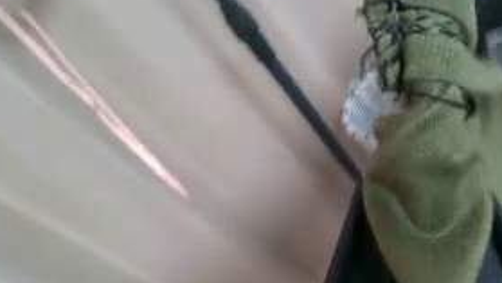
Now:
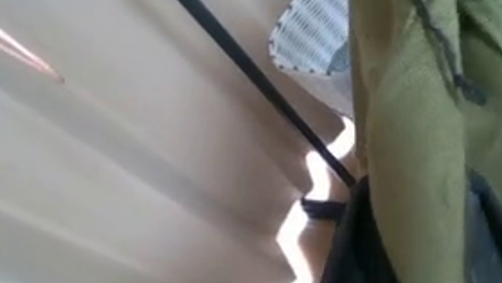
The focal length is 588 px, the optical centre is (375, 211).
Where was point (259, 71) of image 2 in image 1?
[334, 138]
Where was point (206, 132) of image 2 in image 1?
[278, 188]
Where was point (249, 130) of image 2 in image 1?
[315, 187]
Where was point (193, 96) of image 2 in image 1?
[270, 155]
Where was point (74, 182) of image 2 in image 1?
[165, 231]
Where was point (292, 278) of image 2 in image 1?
out of view
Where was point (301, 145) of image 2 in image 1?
hidden
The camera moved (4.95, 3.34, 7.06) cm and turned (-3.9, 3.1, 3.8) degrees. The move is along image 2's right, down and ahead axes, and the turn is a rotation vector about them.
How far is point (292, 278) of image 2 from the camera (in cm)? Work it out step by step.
Same point in image 1: out of view, so can't triangulate
Estimated depth ≈ 132.8 cm
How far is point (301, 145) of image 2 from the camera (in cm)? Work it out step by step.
Same point in image 1: hidden, so can't triangulate
Estimated depth ≈ 129.6 cm
